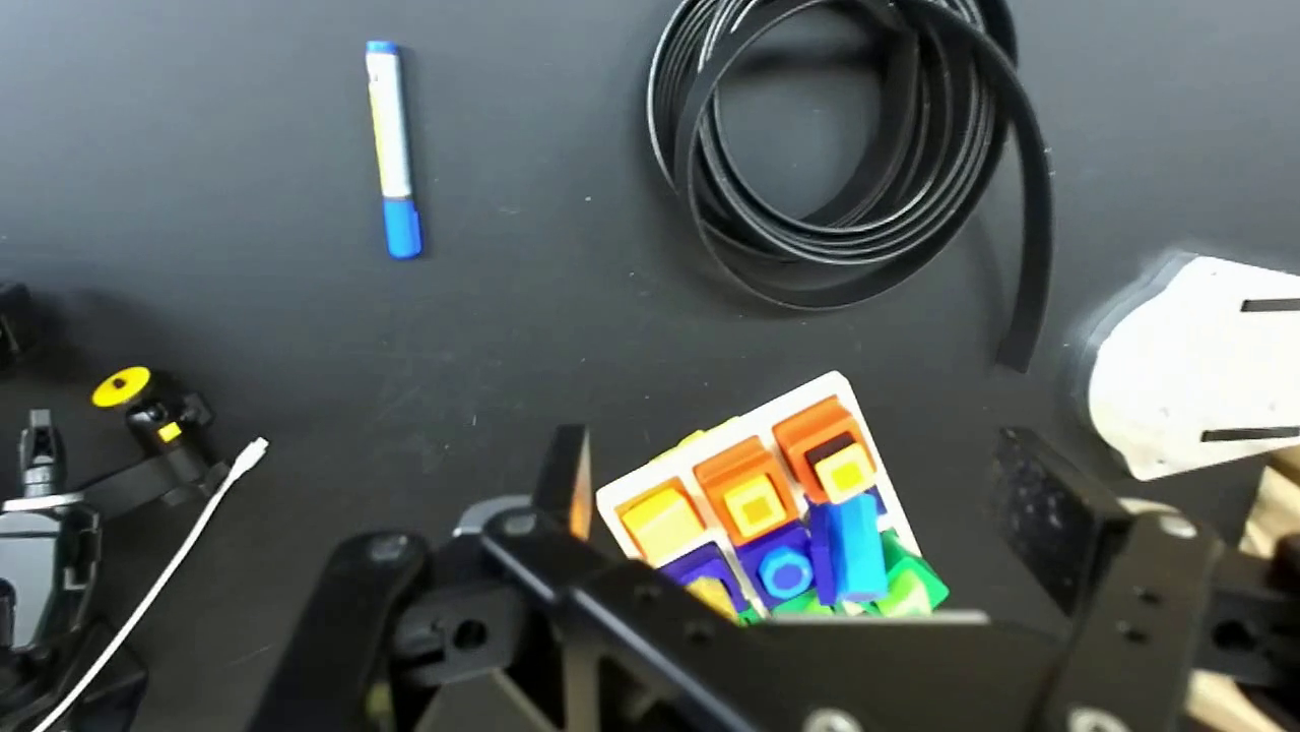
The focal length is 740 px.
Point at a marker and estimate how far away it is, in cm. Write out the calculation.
Pixel: (381, 52)
Edges: (379, 41), (406, 258)
Size in pixels = √((406 - 379)² + (258 - 41)²) = 219 px
Real size ≈ 12.8 cm
Depth = focal length · real size / size in pixels = 740 · 12.8 / 219 = 43.3 cm
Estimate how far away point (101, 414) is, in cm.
50.0
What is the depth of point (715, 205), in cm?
46.5
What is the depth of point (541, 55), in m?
0.465
